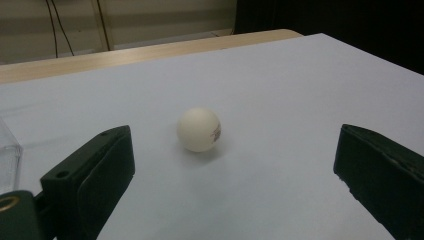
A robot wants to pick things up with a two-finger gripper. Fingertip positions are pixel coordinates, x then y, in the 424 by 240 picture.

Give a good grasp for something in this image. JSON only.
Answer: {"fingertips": [[155, 146], [237, 137]]}

